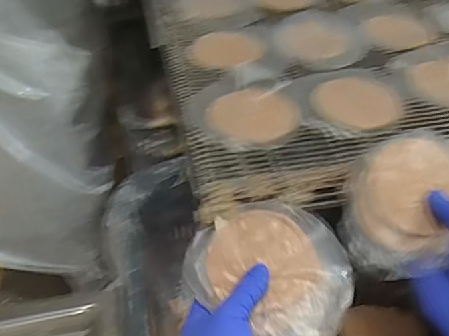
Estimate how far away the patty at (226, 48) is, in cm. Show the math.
Opposite edges: (186, 50), (265, 50)
Physical span ~ 9.7 cm
Span in the image = 265 - 186 = 79 px
Focal length ~ 460 px
Depth = focal length * physical span / span in the image = 460 * 9.7 / 79 = 56.5 cm
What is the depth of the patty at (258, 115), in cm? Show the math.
Opposite edges: (204, 114), (300, 114)
Physical span ~ 9.6 cm
Span in the image = 300 - 204 = 96 px
Depth = focal length * physical span / span in the image = 460 * 9.6 / 96 = 46.0 cm
